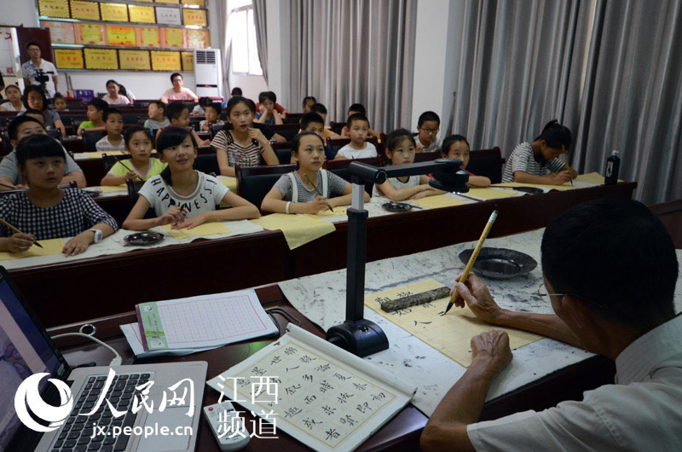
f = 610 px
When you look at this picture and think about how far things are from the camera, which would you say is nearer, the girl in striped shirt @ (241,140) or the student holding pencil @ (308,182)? the student holding pencil
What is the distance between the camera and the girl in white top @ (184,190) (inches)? about 111.6 in
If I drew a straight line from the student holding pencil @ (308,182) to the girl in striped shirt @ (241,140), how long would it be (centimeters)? about 125.7 cm
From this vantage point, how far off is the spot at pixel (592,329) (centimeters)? about 134.9 cm
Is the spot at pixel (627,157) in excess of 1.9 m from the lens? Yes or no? yes
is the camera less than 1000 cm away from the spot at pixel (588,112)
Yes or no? yes
